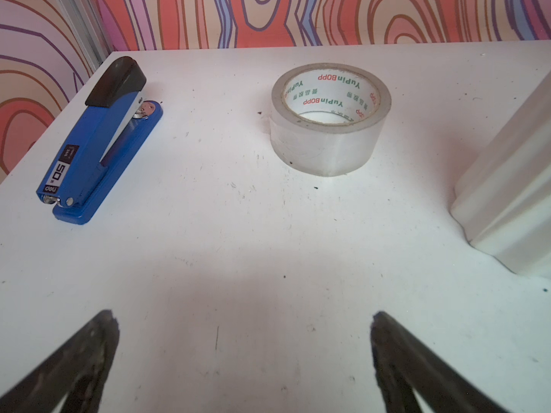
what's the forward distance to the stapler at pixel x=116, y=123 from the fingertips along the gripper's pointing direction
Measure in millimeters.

170 mm

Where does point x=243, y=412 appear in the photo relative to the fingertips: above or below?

below

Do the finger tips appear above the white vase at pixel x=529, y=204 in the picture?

no

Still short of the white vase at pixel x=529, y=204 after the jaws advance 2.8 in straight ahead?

no

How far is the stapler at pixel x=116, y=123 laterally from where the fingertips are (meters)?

left by 0.112 m

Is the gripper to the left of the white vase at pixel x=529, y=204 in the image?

yes

